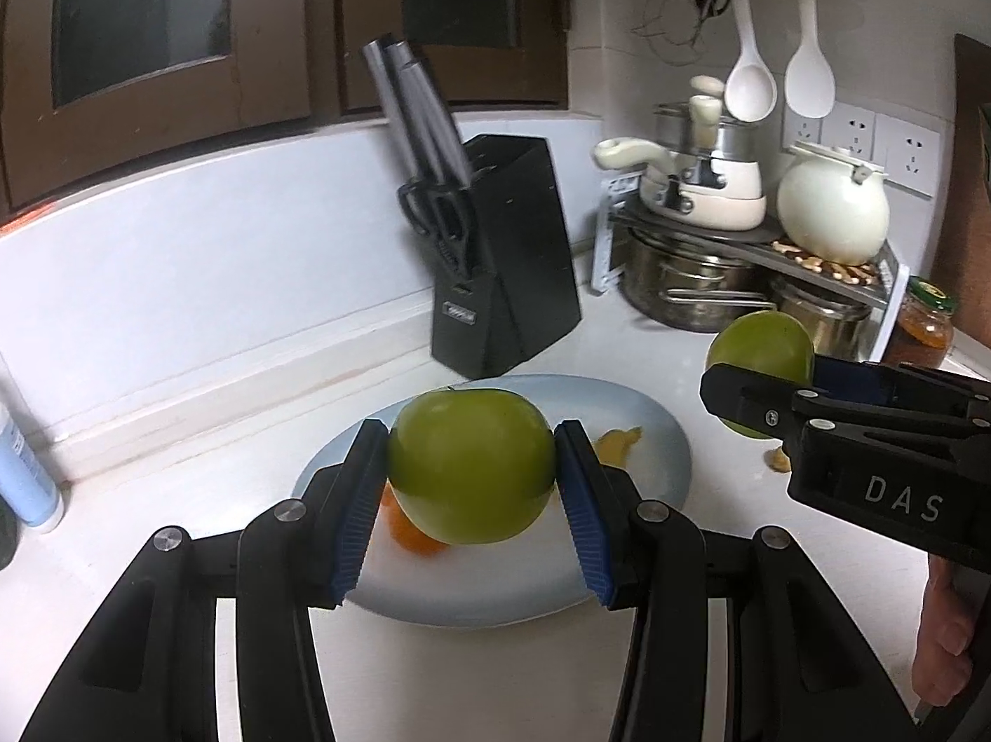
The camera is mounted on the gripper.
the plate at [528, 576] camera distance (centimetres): 23.8
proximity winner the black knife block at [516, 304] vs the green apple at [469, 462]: green apple
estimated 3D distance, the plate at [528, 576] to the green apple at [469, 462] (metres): 0.194
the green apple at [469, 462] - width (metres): 0.042
